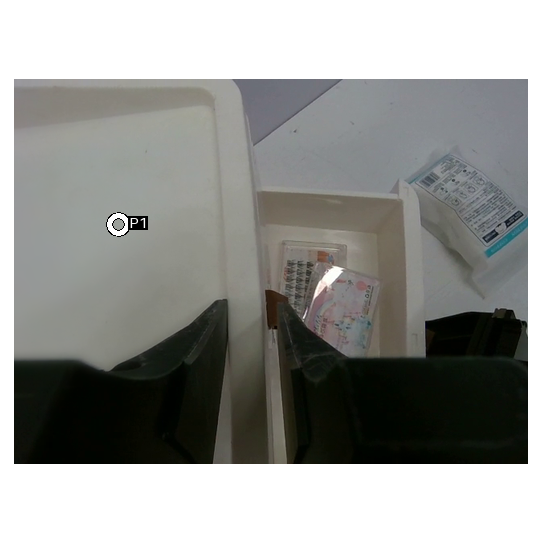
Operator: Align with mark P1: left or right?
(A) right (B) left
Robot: B
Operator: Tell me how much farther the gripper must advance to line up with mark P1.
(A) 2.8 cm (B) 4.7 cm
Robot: B
